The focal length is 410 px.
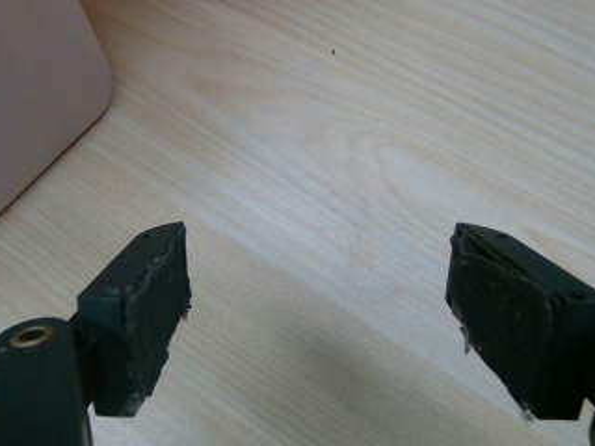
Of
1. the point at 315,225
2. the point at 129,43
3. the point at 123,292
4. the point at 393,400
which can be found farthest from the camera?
the point at 129,43

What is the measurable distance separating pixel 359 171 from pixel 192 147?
73 millimetres

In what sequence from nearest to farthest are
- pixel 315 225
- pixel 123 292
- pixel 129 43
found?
1. pixel 123 292
2. pixel 315 225
3. pixel 129 43

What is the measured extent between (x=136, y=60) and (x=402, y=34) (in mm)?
132

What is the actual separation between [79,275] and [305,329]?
0.288 feet

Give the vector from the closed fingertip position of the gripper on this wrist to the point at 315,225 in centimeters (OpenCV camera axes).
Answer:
(0.3, -0.5, 5.1)

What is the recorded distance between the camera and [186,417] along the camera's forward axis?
0.442 feet

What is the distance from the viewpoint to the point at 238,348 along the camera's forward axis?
5.68 inches

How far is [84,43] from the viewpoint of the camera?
0.146 metres

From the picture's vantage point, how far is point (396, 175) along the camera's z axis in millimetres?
175

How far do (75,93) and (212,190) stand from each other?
65mm

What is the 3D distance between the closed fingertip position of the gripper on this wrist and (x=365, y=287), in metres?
0.052

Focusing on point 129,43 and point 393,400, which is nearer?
point 393,400

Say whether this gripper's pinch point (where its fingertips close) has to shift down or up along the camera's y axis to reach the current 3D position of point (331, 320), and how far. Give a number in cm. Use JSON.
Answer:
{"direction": "down", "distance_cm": 3.0}

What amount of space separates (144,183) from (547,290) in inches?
5.74

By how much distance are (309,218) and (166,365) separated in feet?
0.252

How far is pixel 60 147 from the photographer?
6.33 inches

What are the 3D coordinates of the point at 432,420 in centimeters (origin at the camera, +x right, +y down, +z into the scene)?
(4.6, 6.8, 14.0)

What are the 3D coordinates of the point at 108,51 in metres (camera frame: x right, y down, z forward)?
(-0.090, -0.082, 0.189)

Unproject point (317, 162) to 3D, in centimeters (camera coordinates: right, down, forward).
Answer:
(0.8, -2.6, 17.5)

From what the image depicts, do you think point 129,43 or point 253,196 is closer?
point 253,196

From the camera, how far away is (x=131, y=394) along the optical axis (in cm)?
6.9

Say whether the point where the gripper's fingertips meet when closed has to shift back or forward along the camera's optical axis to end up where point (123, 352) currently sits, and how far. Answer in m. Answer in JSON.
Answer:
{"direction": "back", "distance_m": 0.046}

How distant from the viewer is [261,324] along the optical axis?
14.8cm

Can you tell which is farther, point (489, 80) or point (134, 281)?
point (489, 80)

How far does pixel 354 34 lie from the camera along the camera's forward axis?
204mm

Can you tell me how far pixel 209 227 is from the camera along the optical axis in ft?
0.526
